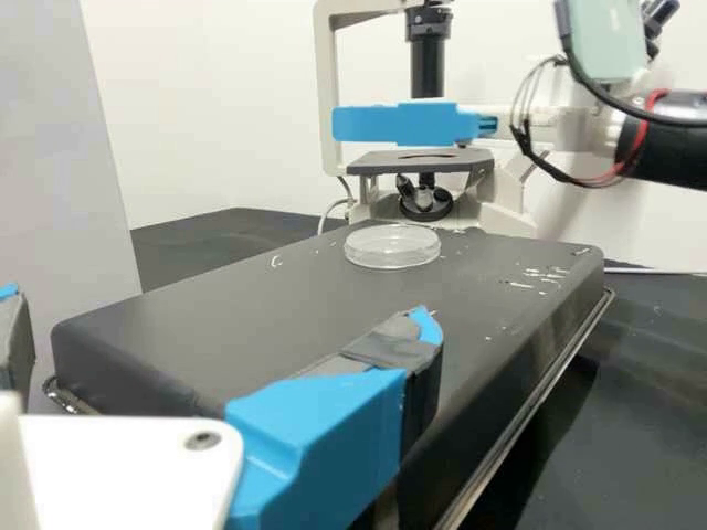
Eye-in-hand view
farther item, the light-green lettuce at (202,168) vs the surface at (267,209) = light-green lettuce not visible
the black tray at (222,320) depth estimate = 287 mm
